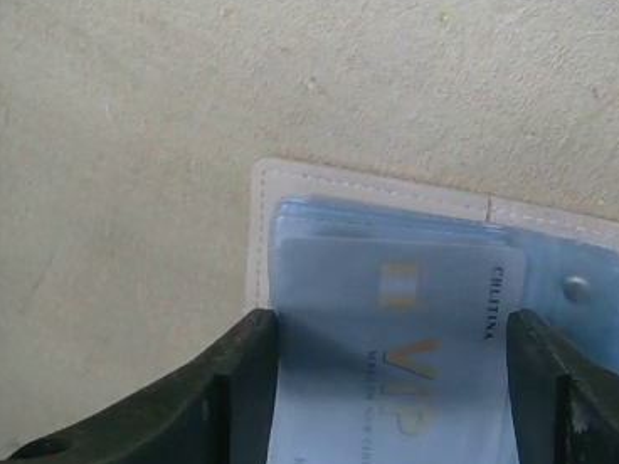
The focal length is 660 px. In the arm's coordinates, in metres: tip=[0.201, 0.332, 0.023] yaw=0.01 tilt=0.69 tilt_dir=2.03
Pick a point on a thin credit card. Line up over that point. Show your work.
Thin credit card: pixel (394, 375)
Spot straight below the gripper: (401, 317)
Offset right in the image ≈ -0.002 m
Offset up in the image ≈ -0.016 m
Image right, in the arm's axes = (cos(yaw), sin(yaw)) = (cos(0.01), sin(0.01)) = (1.000, 0.010)
Image up, in the arm's axes = (-sin(yaw), cos(yaw)) = (-0.010, 1.000)
Move = offset right × image right + offset up × image up = -0.002 × (1.000, 0.010) + (-0.016) × (-0.010, 1.000) = (-0.002, -0.016) m
Target = tip + move = (0.201, 0.332) + (-0.002, -0.016) = (0.199, 0.316) m
Distance to move = √((-0.002)² + (-0.016)²) = 0.016 m
Lined up before the move (within 0.02 m)? 0.016 < 0.02, so yes
